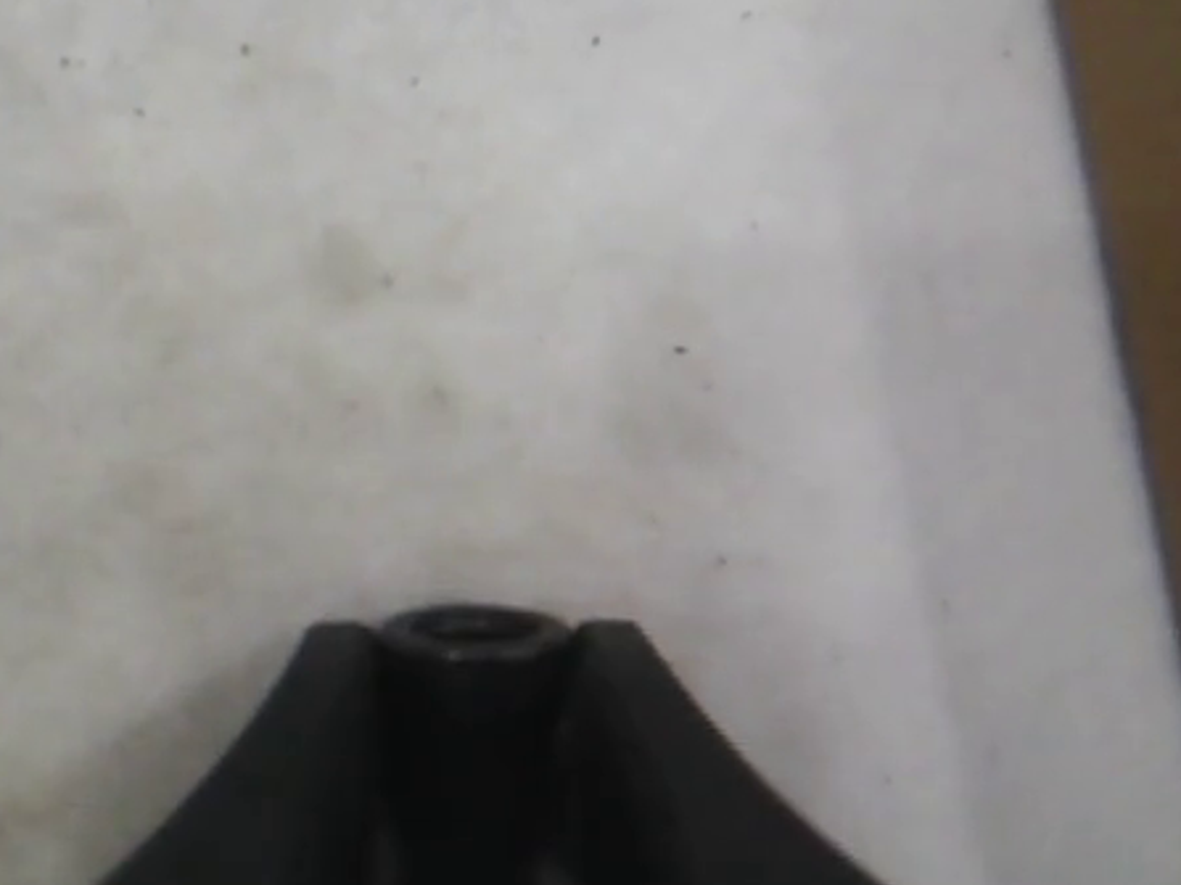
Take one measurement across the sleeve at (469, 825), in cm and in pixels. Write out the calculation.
Actual span: about 1.4 cm
Opposite edges: (387, 825), (561, 825)
Span in pixels = 561 - 387 = 174 px
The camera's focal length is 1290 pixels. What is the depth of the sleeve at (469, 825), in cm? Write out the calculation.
Depth = focal length * actual span / span in pixels = 1290 * 1.4 / 174 = 10.4 cm
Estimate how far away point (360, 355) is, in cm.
11.9
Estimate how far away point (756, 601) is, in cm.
12.9
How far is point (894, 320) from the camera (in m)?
0.132
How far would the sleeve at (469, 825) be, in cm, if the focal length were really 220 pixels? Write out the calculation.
Depth = focal length * actual span / span in pixels = 220 * 1.4 / 174 = 1.8 cm
